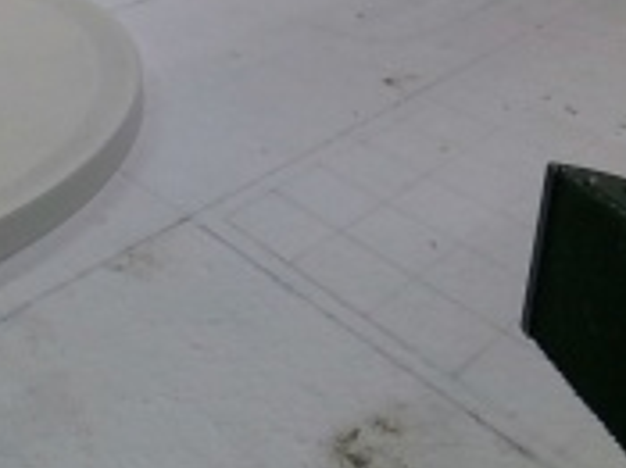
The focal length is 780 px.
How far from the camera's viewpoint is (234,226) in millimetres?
210

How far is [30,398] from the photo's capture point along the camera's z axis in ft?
0.513

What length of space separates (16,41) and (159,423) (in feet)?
0.553

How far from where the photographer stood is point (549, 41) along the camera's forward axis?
1.083 ft

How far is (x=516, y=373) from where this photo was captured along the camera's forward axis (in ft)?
0.591

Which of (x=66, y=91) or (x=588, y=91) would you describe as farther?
(x=588, y=91)

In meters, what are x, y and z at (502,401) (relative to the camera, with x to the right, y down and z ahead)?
(0.038, 0.034, 0.173)

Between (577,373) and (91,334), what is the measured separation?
107 mm

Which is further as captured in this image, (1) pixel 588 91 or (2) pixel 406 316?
(1) pixel 588 91

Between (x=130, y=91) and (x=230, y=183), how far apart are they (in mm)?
48

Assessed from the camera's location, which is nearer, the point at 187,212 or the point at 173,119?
the point at 187,212

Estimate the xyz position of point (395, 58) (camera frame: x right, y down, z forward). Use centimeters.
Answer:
(3.1, -6.8, 30.5)

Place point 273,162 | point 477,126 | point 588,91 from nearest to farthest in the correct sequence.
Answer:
point 273,162, point 477,126, point 588,91

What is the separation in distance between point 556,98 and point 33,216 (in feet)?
0.617

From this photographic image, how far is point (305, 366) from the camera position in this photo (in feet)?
0.570

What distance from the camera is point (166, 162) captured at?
232mm

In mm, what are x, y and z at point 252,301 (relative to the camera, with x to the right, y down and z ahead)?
(-15, 16, 188)

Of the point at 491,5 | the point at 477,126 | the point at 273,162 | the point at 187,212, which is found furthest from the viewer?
the point at 491,5

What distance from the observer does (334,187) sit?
9.08 inches

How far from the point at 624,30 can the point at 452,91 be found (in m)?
0.104

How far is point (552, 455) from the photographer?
0.164m

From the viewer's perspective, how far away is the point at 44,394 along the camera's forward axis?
0.158 metres

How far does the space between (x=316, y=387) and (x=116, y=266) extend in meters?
0.060
